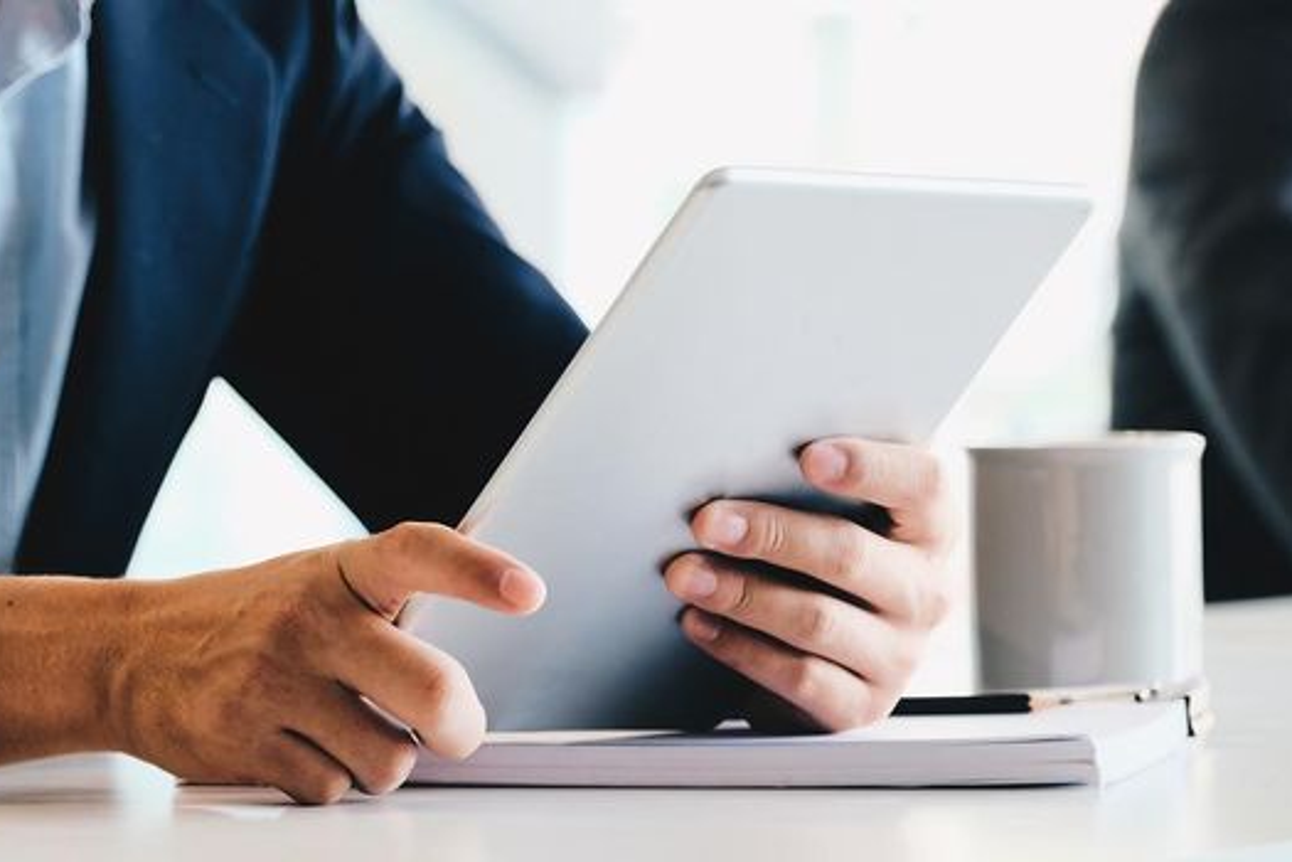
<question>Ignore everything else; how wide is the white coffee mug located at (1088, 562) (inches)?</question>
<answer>3.2in.</answer>
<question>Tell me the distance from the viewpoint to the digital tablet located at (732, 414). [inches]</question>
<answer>43.4in.</answer>
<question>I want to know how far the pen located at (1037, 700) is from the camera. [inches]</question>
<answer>49.2in.</answer>
